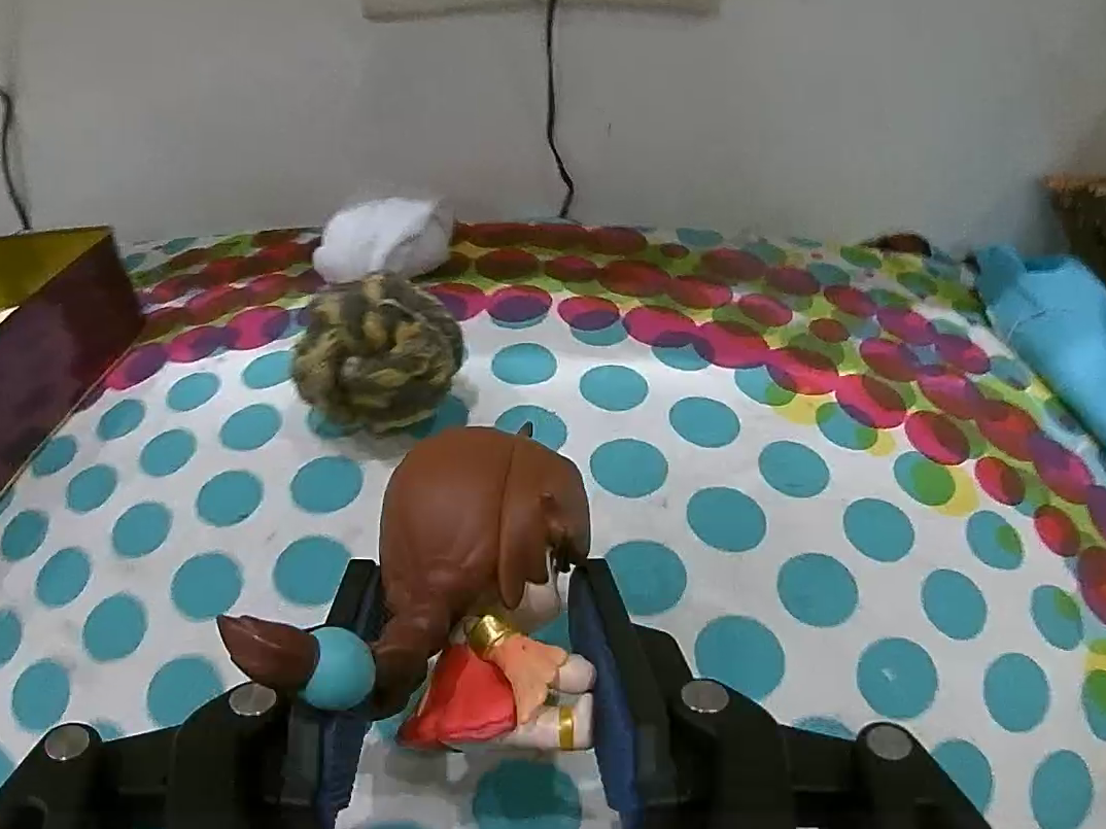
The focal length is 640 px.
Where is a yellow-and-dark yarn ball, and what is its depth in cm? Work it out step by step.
Pixel: (378, 355)
Edges: (355, 428), (402, 277)
Size in the image = sqrt((402 - 355)^2 + (428 - 277)^2) = 158 px
Real size: about 4.9 cm
Distance = focal length * real size / size in the image = 640 * 4.9 / 158 = 19.8 cm
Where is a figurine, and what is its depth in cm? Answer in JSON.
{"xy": [481, 509], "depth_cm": 10.6}
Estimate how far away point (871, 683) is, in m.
0.129
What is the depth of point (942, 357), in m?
0.220
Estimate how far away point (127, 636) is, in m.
0.160
